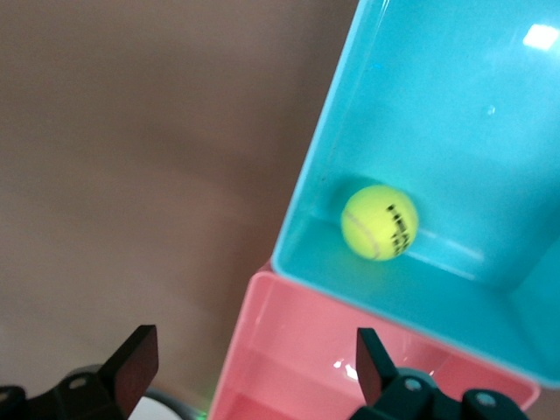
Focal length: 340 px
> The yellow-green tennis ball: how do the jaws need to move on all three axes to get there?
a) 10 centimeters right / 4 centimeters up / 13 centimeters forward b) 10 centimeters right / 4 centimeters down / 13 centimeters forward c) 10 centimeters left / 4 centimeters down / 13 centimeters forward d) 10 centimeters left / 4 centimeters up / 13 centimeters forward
a
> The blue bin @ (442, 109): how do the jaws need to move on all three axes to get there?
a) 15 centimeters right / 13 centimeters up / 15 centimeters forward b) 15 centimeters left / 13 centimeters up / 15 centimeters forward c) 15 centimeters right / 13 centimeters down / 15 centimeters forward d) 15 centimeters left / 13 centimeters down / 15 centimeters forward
a
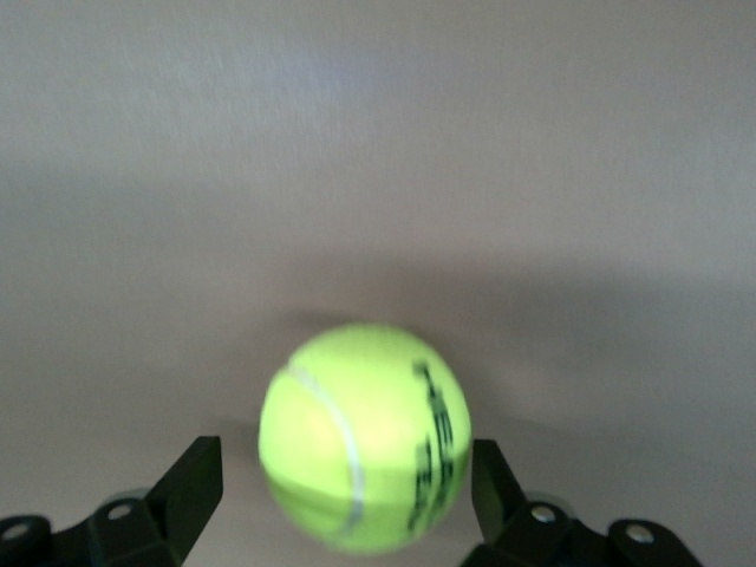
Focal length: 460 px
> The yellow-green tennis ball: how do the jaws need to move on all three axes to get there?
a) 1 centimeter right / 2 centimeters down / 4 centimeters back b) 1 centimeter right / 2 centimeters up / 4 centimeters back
b
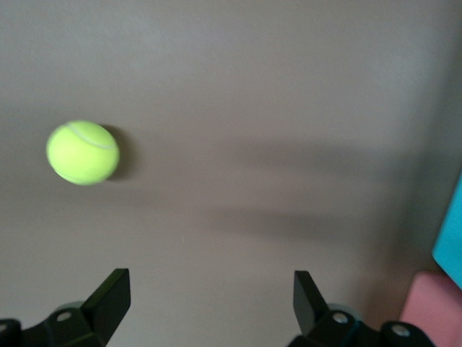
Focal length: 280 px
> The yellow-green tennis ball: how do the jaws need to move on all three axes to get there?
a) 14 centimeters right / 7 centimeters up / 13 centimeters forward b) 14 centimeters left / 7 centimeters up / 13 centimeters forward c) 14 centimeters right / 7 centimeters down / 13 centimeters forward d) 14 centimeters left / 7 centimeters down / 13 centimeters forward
b
